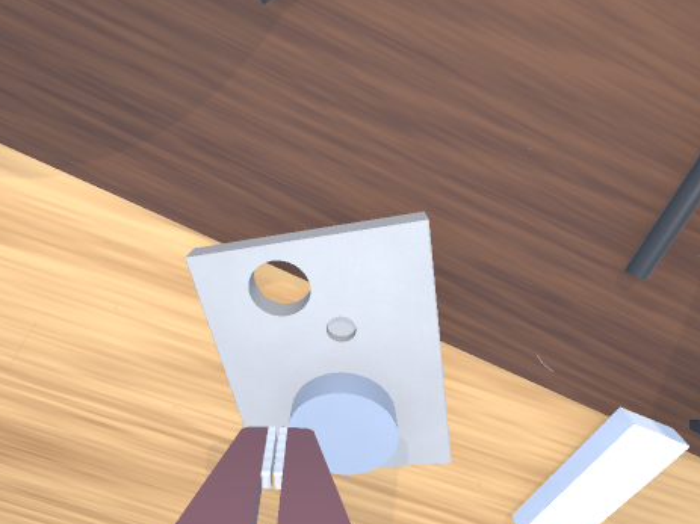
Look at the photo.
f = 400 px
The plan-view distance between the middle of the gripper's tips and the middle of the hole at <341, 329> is 19 mm.
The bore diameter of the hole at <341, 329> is 10 mm.
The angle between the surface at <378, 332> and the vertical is 90 degrees.
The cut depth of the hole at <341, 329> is 3 mm.
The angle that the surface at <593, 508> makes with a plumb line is 90 degrees.
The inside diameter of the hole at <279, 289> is 21 mm.
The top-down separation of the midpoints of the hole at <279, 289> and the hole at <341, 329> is 26 mm.
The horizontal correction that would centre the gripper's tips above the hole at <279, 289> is 26 mm.
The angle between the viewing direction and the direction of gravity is 24 degrees.
